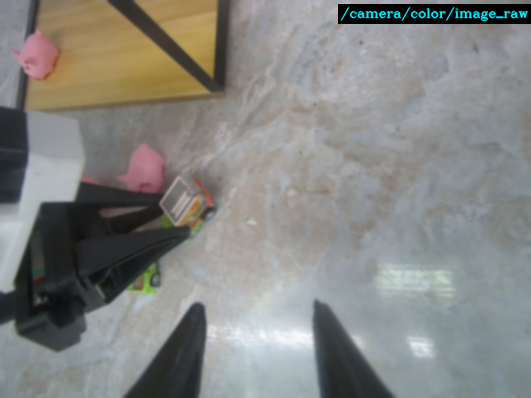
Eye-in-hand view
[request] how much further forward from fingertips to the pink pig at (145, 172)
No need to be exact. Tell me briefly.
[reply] About 15 cm along the axis.
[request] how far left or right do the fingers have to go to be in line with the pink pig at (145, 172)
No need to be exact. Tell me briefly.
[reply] 10 cm to the left, approximately.
